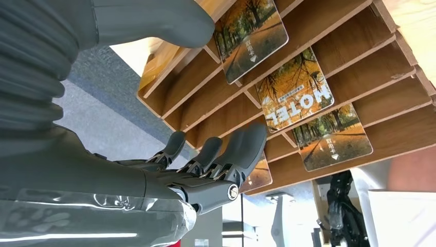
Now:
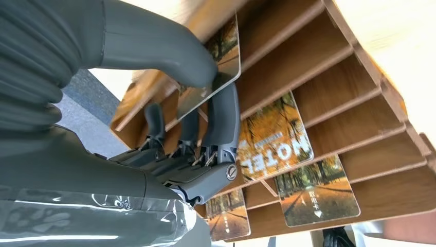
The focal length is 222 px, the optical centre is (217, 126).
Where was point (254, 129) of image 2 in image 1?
[277, 86]
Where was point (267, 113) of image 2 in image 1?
[288, 70]
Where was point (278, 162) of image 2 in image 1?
[301, 111]
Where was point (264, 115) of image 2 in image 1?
[285, 71]
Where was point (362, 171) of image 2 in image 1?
[374, 116]
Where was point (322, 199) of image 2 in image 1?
[338, 144]
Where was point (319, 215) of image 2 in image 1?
[335, 157]
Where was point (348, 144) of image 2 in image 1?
[363, 92]
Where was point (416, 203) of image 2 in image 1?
[421, 139]
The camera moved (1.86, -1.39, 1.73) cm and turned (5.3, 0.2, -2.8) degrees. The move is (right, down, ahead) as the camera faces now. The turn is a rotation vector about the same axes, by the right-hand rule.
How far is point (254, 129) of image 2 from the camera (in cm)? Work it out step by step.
Same point in image 1: (277, 86)
Lens distortion: small
With the camera's turn undone = (277, 86) rotated by (-5.3, -0.2, 2.8) degrees = (277, 110)
Shift in x = 277 - 254 = 23 px
Pixels from centre = 277 - 217 = 60 px
Depth = (focal length * move right - pixels from centre * move ahead) / shift = (222 * 1.86 - 60 * 1.73) / 23 = (412.92 - 103.8) / 23 = 309.12 / 23 = 13.4 cm
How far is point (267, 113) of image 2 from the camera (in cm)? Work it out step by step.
Same point in image 1: (288, 70)
Lens distortion: small
With the camera's turn undone = (288, 70) rotated by (-5.3, -0.2, 2.8) degrees = (288, 95)
Shift in x = 288 - 267 = 21 px
Pixels from centre = 288 - 217 = 71 px
Depth = (focal length * move right - pixels from centre * move ahead) / shift = (222 * 1.86 - 71 * 1.73) / 21 = (412.92 - 122.83) / 21 = 290.09 / 21 = 13.8 cm
